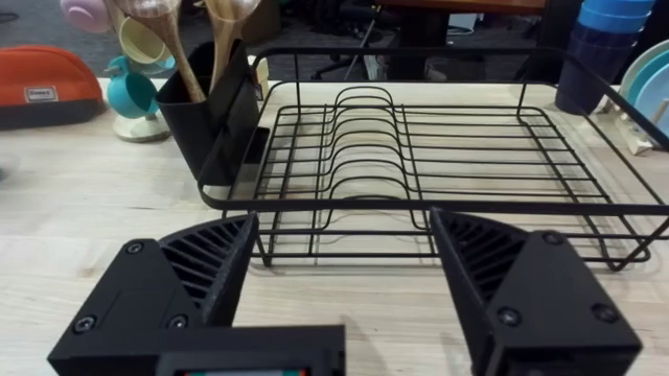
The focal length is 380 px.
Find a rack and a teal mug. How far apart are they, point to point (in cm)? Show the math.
Rack: at (370, 157), depth ~ 47.3 cm
Teal mug: at (131, 89), depth ~ 46.2 cm
Difference in the image plane ~ 30.1 cm
Depth difference = 47.3 - 46.2 = 1.1 cm
Straight-line distance = sqrt(difference in the image plane**2 + depth difference**2) = sqrt(30.1**2 + 1.1**2) = 30.1 cm
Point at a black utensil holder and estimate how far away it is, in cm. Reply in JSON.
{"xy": [216, 118], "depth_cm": 35.1}
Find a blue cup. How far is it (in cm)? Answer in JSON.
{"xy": [600, 21], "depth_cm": 45.5}
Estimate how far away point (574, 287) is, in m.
0.120
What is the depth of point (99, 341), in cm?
10.6
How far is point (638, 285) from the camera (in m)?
0.326
